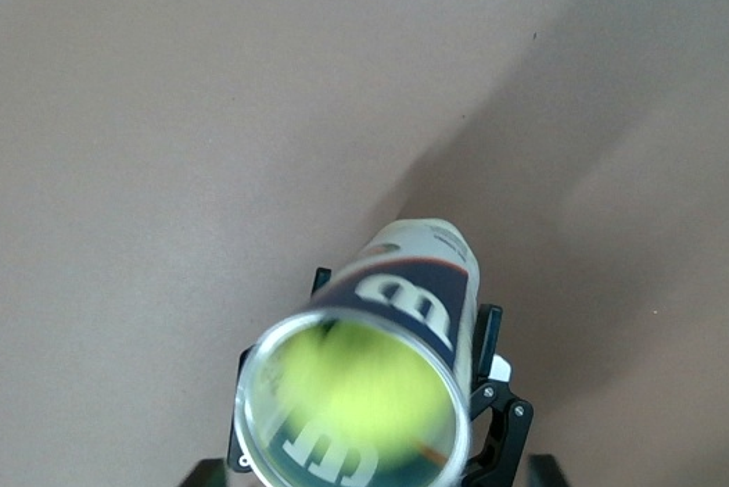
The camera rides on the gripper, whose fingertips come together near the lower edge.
Break down the path from the hand to the can into its three gripper-frame parts.
A: 1 cm to the right, 5 cm up, 3 cm forward
B: 1 cm to the right, 5 cm down, 3 cm forward
Answer: A
How far sideways must you move the gripper to be aligned with the tennis ball in cm? Round it.
Answer: 1 cm to the left.
Along the approach vector, what's the offset from the TCP to the tennis ball?
A: 1 cm
B: 7 cm
C: 2 cm
D: 4 cm
Answer: C
Looking at this wrist-camera photo, should the end effector go up or down to be pointed right at the tennis ball?
A: up
B: down
Answer: A
